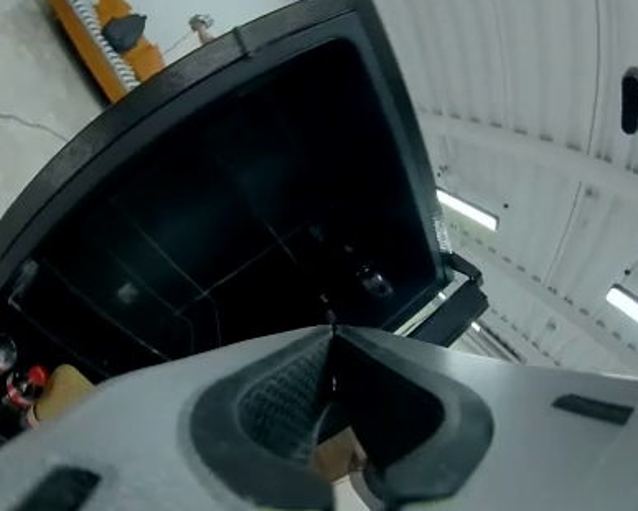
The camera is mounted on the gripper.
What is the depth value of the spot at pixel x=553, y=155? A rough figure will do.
Estimated at 131 cm.
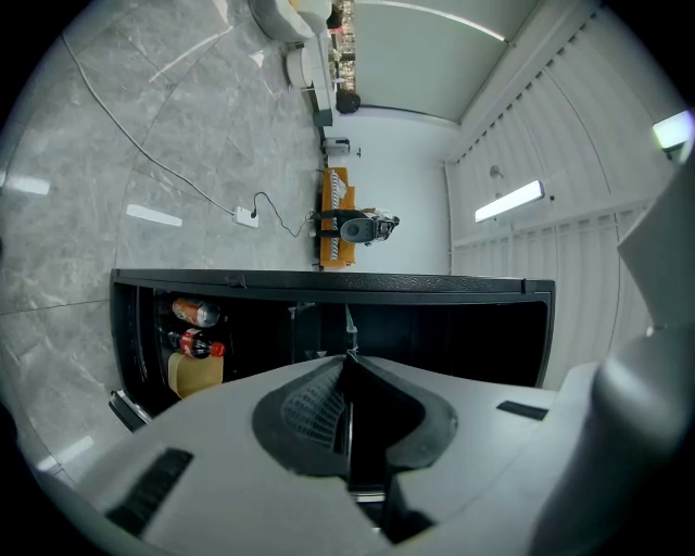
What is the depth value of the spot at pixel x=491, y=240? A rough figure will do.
Estimated at 204 cm.
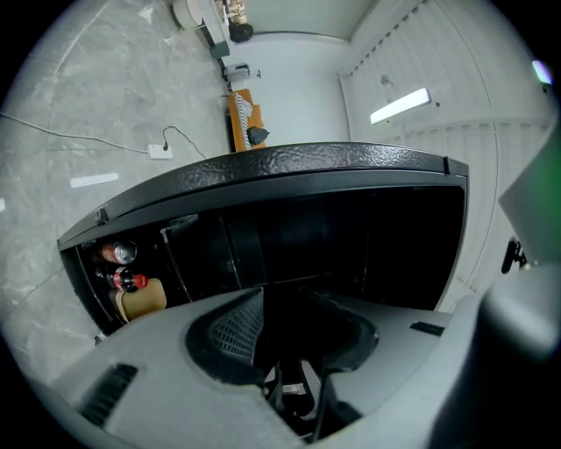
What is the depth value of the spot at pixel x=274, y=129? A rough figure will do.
Estimated at 245 cm.
